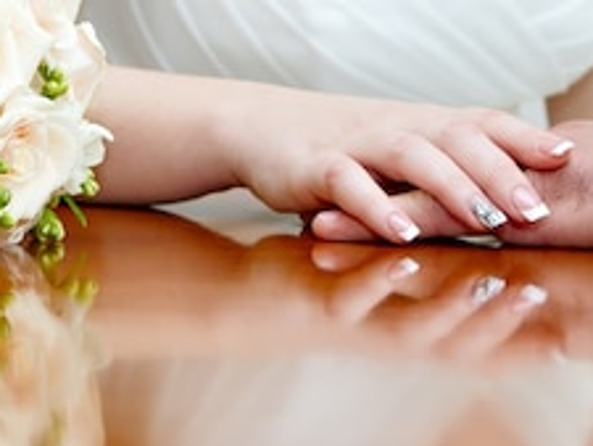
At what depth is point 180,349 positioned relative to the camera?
0.82 meters

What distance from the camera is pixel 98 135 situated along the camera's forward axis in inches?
48.6

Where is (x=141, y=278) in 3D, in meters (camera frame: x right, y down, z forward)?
(-0.08, 0.03, 1.10)

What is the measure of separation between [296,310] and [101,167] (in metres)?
0.72

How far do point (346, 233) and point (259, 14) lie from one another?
25.3 inches

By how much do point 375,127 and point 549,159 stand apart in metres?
0.13

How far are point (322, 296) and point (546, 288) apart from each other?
13 cm

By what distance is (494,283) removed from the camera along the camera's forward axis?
109 centimetres

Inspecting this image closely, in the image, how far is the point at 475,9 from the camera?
6.64 ft

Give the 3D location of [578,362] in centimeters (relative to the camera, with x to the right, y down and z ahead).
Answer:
(10, 5, 80)

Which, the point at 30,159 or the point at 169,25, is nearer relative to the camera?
the point at 30,159

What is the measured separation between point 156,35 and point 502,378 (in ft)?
4.30

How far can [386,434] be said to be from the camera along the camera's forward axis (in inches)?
24.8

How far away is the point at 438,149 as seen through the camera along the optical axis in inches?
53.1

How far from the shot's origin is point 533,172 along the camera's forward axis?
1.35m

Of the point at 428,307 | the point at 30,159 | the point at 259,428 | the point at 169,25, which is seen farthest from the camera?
the point at 169,25

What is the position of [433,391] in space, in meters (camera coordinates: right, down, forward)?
(0.04, 0.06, 0.71)

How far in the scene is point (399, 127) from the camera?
1.38 m

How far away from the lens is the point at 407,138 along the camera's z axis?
135cm

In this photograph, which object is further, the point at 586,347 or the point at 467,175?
the point at 467,175

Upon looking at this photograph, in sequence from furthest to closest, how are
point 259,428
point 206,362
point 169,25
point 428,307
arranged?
1. point 169,25
2. point 428,307
3. point 206,362
4. point 259,428

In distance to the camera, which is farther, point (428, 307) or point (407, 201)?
point (407, 201)

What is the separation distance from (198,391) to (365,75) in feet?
4.19
